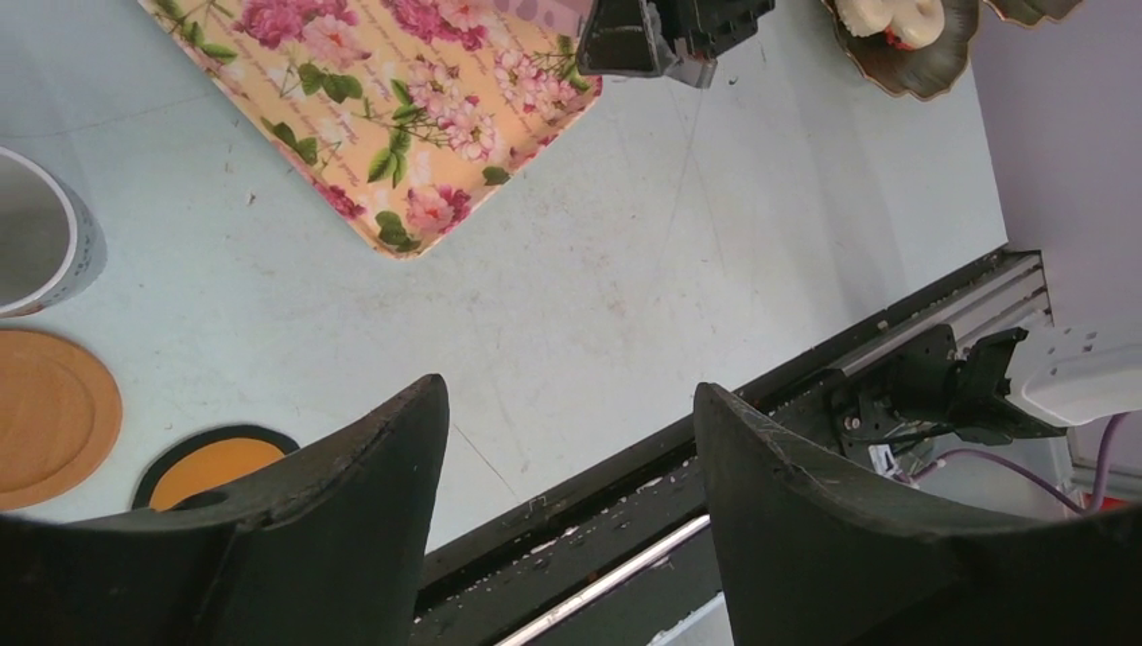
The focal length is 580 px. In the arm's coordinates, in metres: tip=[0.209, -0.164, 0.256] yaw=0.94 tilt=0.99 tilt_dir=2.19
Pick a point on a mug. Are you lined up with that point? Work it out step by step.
Mug: at (45, 245)
Where the gripper would land if lowered straight down: (402, 362)
Offset right in the image ≈ -0.179 m
Offset up in the image ≈ 0.061 m
Image right, in the arm's axes = (cos(yaw), sin(yaw)) = (cos(0.94), sin(0.94)) = (0.590, 0.808)
Image up, in the arm's axes = (-sin(yaw), cos(yaw)) = (-0.808, 0.590)
Move = offset right × image right + offset up × image up = -0.179 × (0.590, 0.808) + 0.061 × (-0.808, 0.590) = (-0.155, -0.109) m
Target = tip + move = (0.209, -0.164) + (-0.155, -0.109) = (0.054, -0.273) m
Length of the move = √((-0.155)² + (-0.109)²) = 0.189 m
Lined up (within 0.02 m)? 0.189 ≥ 0.02, so no
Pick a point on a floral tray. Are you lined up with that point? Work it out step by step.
Floral tray: at (406, 94)
Where the gripper would land if lowered straight down: (402, 362)
Offset right in the image ≈ -0.001 m
Offset up in the image ≈ 0.173 m
Image right, in the arm's axes = (cos(yaw), sin(yaw)) = (cos(0.94), sin(0.94)) = (0.590, 0.808)
Image up, in the arm's axes = (-sin(yaw), cos(yaw)) = (-0.808, 0.590)
Move = offset right × image right + offset up × image up = -0.001 × (0.590, 0.808) + 0.173 × (-0.808, 0.590) = (-0.140, 0.101) m
Target = tip + move = (0.209, -0.164) + (-0.140, 0.101) = (0.069, -0.063) m
Length of the move = √((-0.140)² + 0.101²) = 0.173 m
Lined up (within 0.02 m)? 0.173 ≥ 0.02, so no
